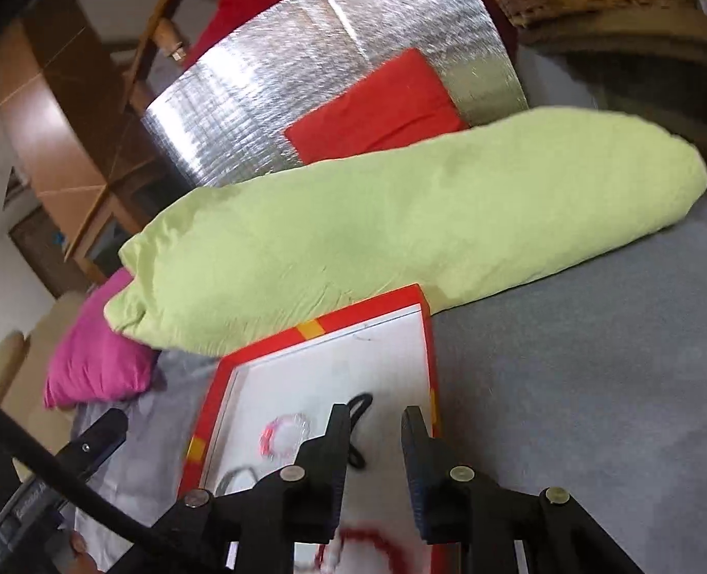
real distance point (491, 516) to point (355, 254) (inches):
10
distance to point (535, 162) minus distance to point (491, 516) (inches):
7
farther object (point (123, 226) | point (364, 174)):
point (123, 226)
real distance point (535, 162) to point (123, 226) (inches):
40
